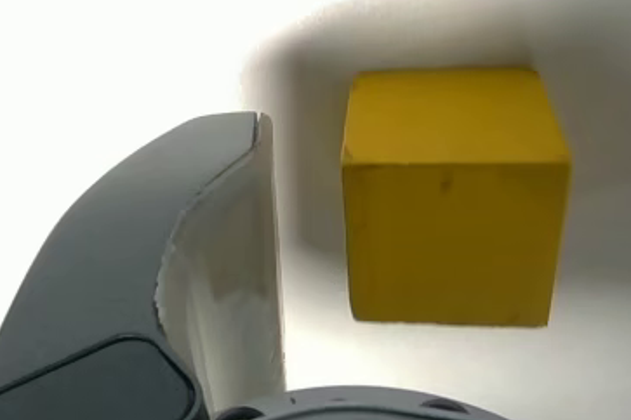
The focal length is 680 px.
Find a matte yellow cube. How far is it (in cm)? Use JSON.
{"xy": [456, 160], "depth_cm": 12.3}
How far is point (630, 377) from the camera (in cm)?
19.4
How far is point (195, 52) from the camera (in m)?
0.16
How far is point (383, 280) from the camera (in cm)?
13.7
